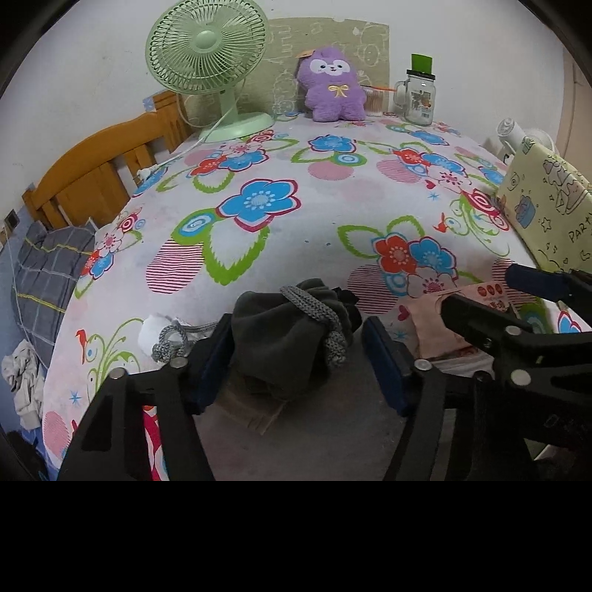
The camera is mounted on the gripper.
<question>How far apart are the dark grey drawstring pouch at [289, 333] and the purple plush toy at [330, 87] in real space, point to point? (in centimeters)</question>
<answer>49.1</answer>
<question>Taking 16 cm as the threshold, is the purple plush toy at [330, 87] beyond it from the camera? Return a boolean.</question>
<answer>true</answer>
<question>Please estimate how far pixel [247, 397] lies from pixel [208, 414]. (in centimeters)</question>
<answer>2.9</answer>
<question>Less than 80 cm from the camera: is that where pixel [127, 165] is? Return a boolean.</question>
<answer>true</answer>
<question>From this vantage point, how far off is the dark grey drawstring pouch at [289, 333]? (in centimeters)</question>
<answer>8.9</answer>
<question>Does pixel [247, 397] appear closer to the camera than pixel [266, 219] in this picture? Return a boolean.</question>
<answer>true</answer>
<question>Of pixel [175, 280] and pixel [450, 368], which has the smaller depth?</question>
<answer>pixel [450, 368]</answer>
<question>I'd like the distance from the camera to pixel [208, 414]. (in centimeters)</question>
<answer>9.4</answer>
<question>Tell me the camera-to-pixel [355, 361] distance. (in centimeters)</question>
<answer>11.2</answer>
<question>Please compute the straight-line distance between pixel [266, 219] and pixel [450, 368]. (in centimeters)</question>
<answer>18.1</answer>
